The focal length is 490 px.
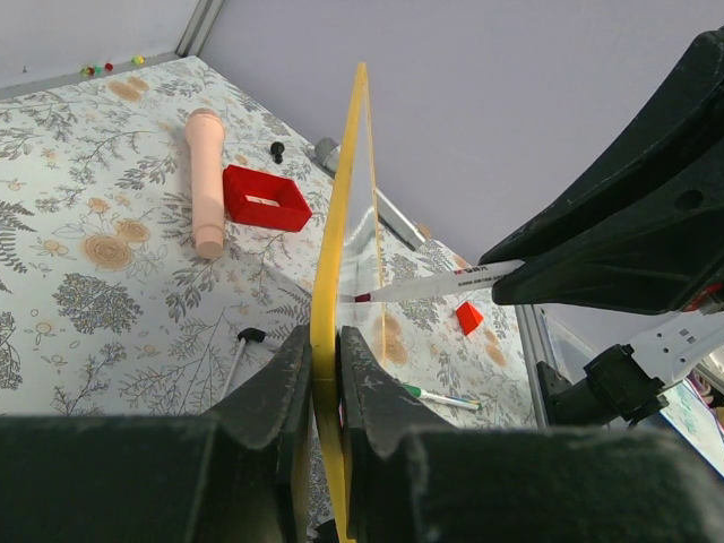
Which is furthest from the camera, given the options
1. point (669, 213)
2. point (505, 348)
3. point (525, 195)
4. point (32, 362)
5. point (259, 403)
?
point (525, 195)

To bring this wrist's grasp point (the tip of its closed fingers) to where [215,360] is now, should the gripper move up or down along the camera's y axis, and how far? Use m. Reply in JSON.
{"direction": "down", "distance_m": 0.052}

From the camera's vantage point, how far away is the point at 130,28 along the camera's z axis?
24.81 inches

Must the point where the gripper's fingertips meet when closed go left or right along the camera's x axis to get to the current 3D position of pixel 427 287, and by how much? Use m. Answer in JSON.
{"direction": "right", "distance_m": 0.039}

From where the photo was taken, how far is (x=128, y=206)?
1.472 feet

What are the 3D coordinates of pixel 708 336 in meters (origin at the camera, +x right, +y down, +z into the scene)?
(0.375, 0.071, 0.545)

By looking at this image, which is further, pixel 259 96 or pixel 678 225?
pixel 259 96

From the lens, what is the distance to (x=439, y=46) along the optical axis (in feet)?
2.508

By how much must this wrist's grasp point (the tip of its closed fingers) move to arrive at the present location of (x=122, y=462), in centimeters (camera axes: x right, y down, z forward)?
(-0.5, -0.7, -11.7)

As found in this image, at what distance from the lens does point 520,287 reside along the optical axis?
211 mm

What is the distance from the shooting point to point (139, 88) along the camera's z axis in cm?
61.3

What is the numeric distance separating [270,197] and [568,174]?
51.1 cm

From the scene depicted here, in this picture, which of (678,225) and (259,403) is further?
(678,225)

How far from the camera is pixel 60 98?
1.631 ft

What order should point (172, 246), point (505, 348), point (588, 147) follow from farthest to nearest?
1. point (588, 147)
2. point (505, 348)
3. point (172, 246)

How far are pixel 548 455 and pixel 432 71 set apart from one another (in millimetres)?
825

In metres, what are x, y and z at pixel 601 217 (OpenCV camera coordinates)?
(0.102, -0.023, 0.213)

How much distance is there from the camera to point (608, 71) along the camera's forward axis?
2.462ft

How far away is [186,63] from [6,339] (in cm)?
59.6

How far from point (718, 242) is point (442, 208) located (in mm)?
704

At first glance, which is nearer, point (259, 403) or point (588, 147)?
point (259, 403)

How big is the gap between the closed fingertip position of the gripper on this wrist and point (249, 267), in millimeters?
369

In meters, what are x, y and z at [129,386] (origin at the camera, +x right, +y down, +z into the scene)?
(-0.162, 0.080, 0.326)

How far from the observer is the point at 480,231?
35.50 inches

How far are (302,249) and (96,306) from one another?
0.271 m

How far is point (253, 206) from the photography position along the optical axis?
1.748 feet

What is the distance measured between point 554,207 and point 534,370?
0.593 metres
